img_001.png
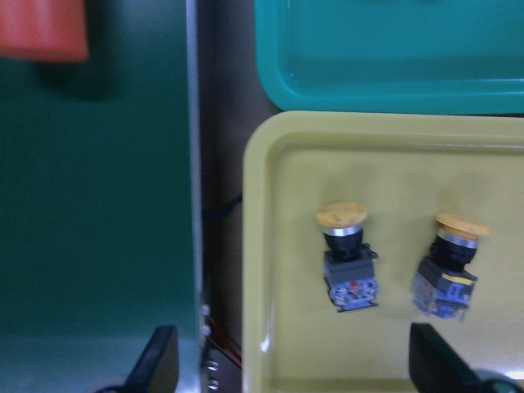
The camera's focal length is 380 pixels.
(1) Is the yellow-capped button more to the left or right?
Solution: Right.
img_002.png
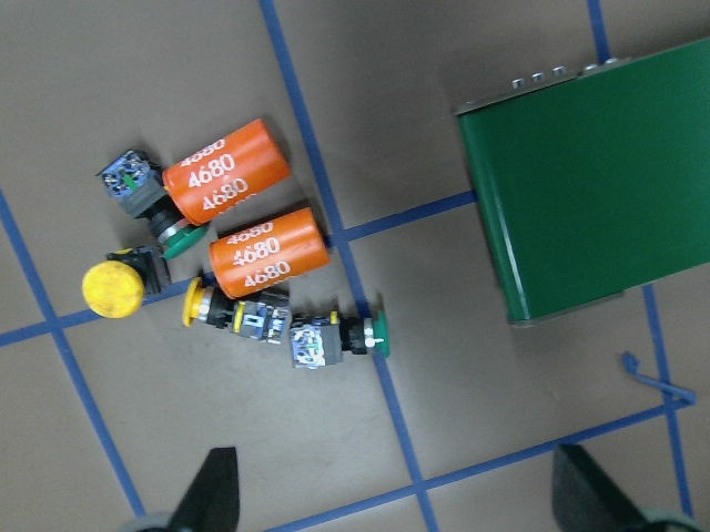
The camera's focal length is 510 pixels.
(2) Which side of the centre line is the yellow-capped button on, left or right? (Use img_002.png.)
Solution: Left.
